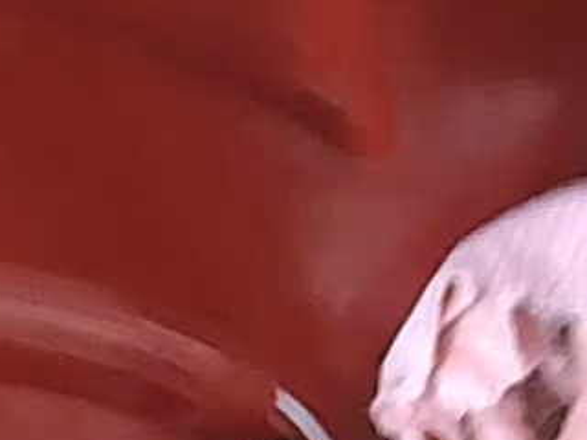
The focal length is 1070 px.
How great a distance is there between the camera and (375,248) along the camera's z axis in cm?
36.0

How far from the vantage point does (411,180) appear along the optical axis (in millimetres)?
330

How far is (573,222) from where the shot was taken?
0.31 metres

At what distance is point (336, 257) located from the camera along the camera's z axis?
360 mm

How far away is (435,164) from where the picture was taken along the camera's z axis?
323 mm

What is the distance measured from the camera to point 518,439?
0.34m

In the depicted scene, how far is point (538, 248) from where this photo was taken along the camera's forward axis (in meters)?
0.31

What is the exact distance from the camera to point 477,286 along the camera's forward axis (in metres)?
0.30
